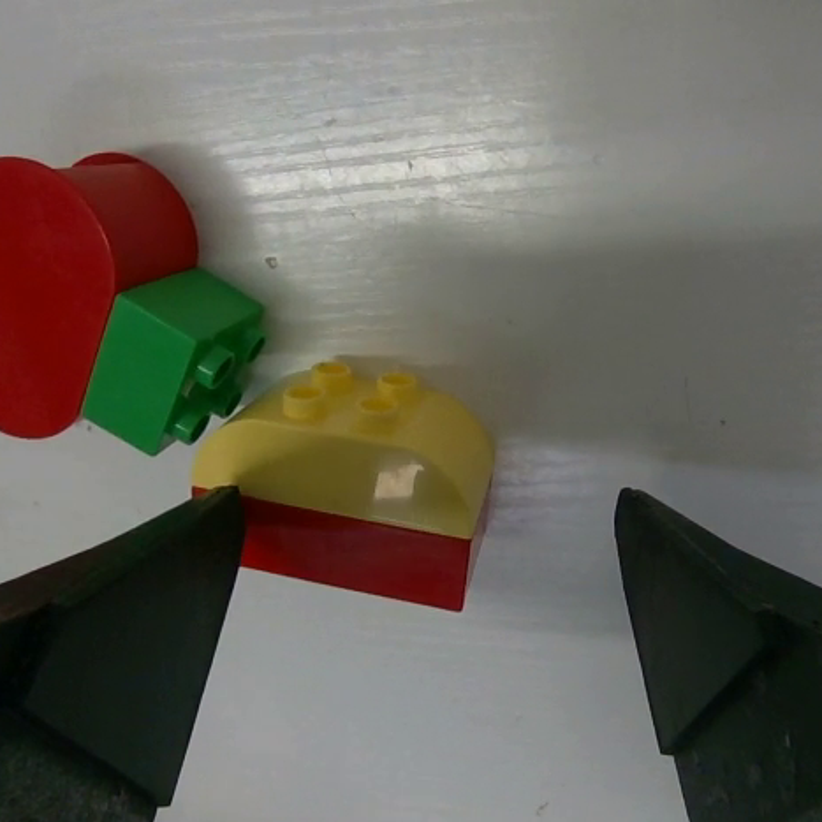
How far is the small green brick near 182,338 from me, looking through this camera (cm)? 13.7 cm
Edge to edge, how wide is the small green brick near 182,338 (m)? 0.035 m
